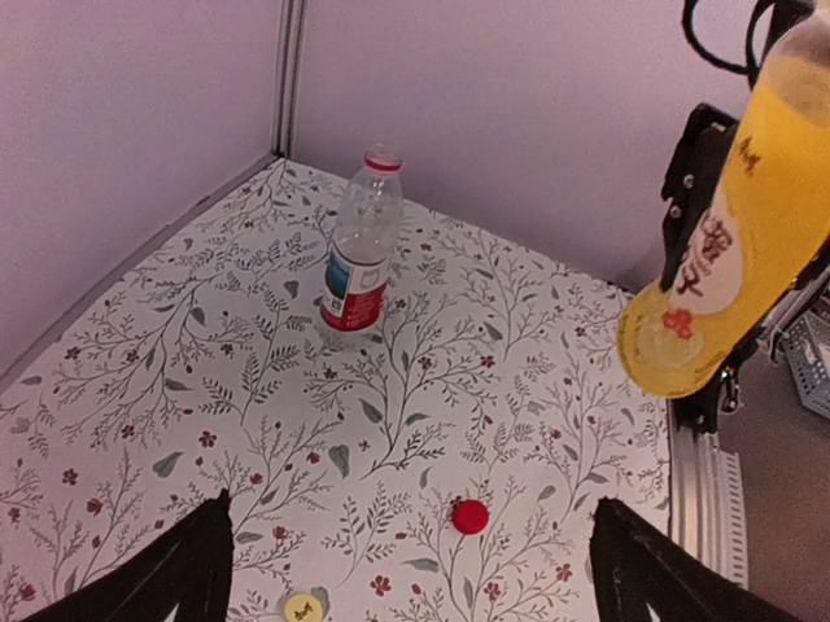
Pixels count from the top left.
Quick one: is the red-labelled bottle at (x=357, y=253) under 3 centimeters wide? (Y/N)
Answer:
N
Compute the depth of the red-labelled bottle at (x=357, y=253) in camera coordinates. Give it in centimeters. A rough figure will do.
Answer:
Around 38 centimeters.
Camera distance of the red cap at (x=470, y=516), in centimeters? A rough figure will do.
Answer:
Close to 36 centimeters.
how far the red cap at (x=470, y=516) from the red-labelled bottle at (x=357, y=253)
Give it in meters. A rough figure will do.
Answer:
~0.25 meters
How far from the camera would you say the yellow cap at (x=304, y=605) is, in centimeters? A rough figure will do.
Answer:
Looks like 28 centimeters.
